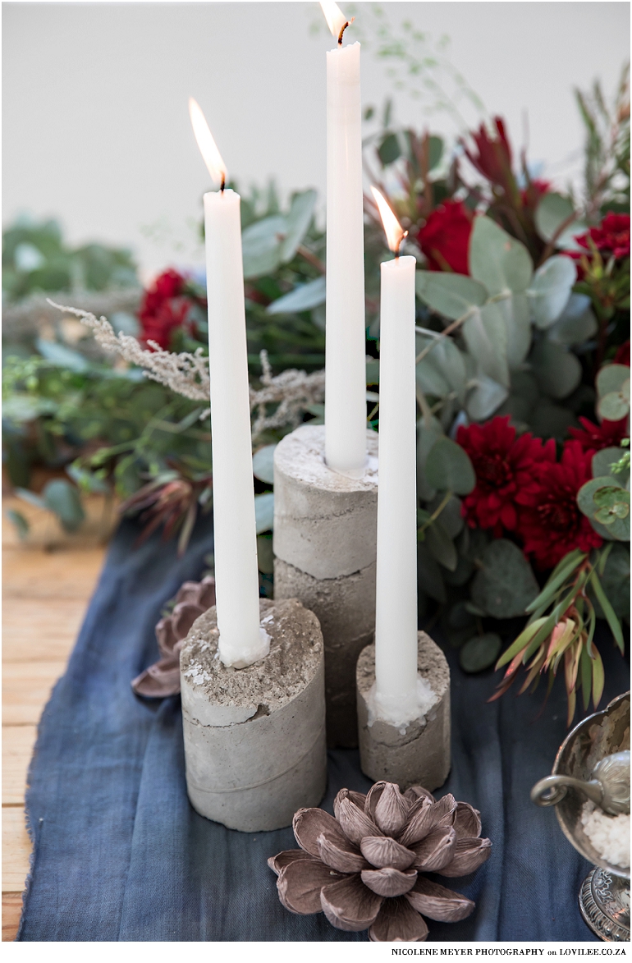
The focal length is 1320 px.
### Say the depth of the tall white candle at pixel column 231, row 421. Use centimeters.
59.4

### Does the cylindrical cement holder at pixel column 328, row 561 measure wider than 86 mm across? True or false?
false

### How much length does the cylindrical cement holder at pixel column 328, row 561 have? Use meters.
0.164

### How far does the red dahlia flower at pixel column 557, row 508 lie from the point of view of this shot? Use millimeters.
710

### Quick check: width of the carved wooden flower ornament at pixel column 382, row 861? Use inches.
3.8

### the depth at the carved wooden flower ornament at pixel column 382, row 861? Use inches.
23.0

